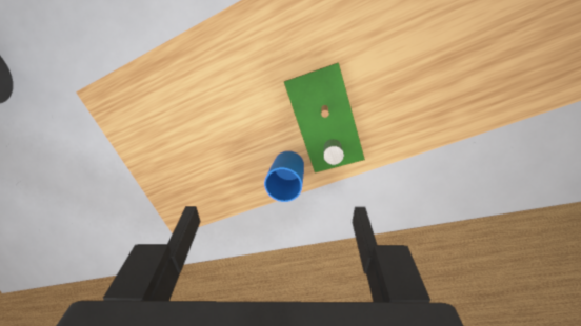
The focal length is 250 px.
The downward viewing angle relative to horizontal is 65°.
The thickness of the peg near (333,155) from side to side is 23 millimeters.
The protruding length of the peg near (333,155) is 28 millimeters.
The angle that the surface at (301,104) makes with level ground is 0°.
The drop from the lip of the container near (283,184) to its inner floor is 53 millimeters.
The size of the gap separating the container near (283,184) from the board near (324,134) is 11 millimeters.
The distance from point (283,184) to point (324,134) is 88 millimeters.
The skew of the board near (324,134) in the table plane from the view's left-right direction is 71°.
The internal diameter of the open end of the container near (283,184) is 42 millimeters.
